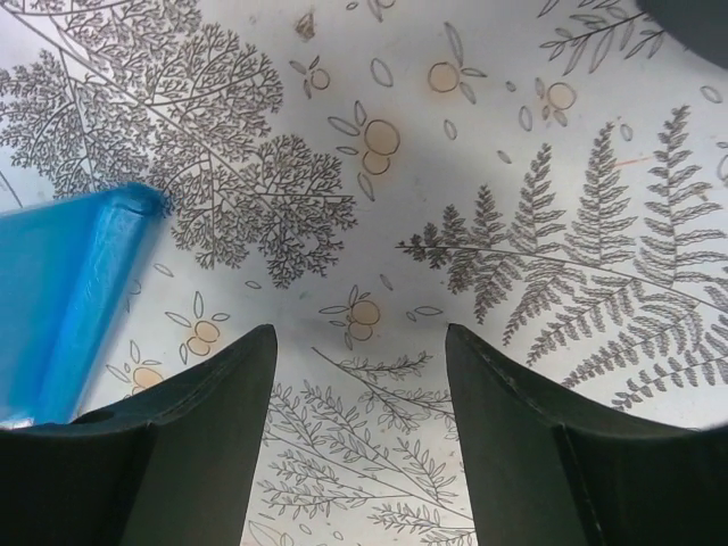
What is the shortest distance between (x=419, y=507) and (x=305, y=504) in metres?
0.05

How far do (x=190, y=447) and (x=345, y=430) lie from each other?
0.358 feet

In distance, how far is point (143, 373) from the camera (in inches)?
7.05

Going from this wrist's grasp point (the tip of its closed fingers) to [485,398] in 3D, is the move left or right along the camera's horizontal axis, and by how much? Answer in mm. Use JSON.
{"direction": "right", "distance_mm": 30}

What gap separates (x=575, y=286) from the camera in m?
0.15

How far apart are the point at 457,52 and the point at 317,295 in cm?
8.8

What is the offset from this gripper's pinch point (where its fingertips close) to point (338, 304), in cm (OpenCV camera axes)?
(-0.8, -1.0, 0.9)

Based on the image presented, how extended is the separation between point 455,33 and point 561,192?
0.06 m

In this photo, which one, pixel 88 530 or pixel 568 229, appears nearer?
pixel 88 530

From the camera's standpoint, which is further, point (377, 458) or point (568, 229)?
point (377, 458)

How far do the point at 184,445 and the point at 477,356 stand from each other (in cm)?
7.1

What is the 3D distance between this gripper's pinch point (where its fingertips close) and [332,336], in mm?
18

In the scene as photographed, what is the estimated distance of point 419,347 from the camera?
0.16 m

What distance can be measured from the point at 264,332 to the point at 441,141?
0.08m

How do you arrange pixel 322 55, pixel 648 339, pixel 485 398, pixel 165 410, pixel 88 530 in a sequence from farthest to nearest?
pixel 648 339, pixel 322 55, pixel 485 398, pixel 165 410, pixel 88 530

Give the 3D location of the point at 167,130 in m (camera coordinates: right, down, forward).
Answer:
(-0.062, -0.047, 0.140)

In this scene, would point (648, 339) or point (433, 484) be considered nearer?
point (648, 339)

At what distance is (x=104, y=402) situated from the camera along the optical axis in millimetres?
187

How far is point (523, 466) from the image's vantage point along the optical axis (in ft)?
0.26

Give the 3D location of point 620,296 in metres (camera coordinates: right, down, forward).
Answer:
(0.085, 0.006, 0.148)

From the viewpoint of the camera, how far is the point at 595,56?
0.12m

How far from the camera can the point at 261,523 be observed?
20.8 centimetres

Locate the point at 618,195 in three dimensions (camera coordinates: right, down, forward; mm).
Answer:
(77, -25, 135)

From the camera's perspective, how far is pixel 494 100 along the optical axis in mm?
128

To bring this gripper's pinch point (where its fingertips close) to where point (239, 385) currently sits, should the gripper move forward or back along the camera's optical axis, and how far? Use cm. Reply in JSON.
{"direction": "back", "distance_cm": 4.1}

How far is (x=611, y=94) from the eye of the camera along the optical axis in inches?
4.91

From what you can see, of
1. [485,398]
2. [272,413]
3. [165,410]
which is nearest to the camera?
[165,410]
